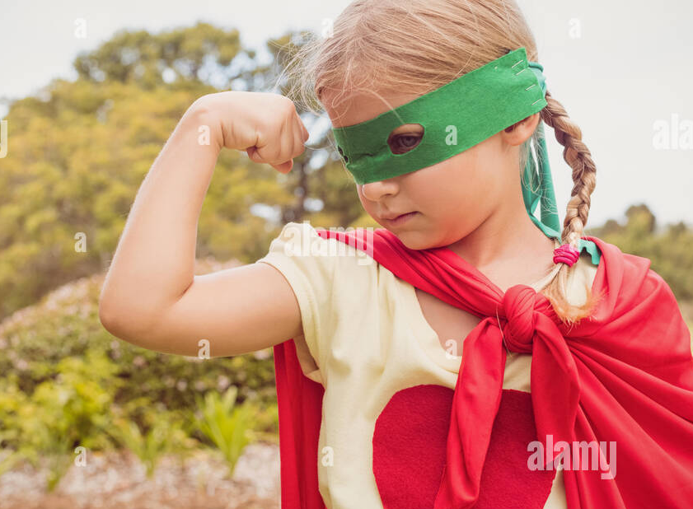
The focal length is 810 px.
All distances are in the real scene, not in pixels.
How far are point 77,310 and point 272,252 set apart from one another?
5719 millimetres

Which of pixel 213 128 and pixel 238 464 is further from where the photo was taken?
pixel 238 464

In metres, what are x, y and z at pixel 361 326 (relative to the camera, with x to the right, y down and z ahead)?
(0.03, 0.14, 1.57)

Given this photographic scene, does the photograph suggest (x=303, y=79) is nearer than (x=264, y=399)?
Yes

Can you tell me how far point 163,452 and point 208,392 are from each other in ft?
2.58

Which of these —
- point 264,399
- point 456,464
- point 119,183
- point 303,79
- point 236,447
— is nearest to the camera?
point 456,464

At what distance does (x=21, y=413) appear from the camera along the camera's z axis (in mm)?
5927

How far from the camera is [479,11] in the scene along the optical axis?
1.63 m

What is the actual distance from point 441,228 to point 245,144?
415 mm

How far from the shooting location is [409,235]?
62.1 inches

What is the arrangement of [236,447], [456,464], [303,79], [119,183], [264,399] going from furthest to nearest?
[119,183]
[264,399]
[236,447]
[303,79]
[456,464]

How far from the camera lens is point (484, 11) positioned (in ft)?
5.36

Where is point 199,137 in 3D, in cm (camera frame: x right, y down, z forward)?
(-28, -22, 153)

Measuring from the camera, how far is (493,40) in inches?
64.0

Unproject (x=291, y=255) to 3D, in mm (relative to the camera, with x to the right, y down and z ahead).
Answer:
(-111, 3, 1616)

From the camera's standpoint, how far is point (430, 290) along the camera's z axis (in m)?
1.61

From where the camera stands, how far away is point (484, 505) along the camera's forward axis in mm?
1487

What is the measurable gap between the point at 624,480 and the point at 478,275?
0.50 meters

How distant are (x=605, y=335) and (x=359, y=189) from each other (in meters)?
0.56

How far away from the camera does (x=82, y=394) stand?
19.4 ft

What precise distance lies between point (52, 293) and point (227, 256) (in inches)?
121

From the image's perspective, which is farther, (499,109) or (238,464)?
(238,464)

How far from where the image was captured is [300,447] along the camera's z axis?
1.77 metres
